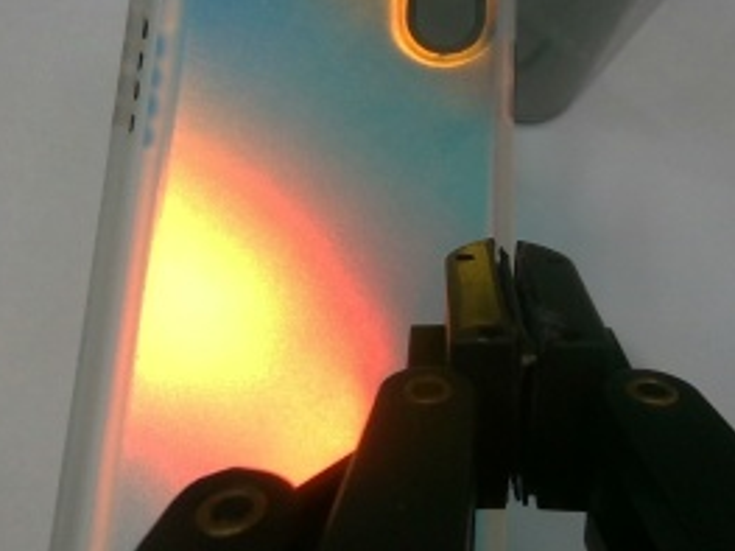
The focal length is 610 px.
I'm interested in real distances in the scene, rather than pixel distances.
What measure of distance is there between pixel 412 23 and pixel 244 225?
4.3 centimetres

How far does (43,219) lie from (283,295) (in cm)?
11.2

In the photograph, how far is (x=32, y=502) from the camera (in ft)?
0.518

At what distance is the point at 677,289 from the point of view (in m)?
0.175

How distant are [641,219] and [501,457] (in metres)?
0.134

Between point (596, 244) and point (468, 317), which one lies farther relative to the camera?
point (596, 244)

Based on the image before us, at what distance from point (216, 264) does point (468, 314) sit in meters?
0.042

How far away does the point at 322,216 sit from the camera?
3.86 inches

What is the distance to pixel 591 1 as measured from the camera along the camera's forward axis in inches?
8.00

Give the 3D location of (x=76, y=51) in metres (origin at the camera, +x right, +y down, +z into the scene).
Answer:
(-0.087, -0.068, 0.194)

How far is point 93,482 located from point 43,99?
0.447 feet

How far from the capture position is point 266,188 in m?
0.099

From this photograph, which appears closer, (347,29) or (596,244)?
(347,29)

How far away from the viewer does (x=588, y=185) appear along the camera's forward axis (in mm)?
184

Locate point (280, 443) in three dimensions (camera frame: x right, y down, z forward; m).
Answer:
(-0.013, 0.025, 0.095)

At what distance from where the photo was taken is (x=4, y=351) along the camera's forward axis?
0.550ft

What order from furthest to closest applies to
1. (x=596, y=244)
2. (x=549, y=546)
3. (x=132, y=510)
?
(x=596, y=244) → (x=549, y=546) → (x=132, y=510)

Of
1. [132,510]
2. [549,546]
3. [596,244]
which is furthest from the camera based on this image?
[596,244]

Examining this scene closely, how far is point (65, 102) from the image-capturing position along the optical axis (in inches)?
7.44

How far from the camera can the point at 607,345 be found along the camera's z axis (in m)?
0.070

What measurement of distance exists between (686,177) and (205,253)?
0.519 feet

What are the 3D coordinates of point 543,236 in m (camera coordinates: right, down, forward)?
(0.054, -0.012, 0.179)

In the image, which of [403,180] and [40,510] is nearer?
[403,180]
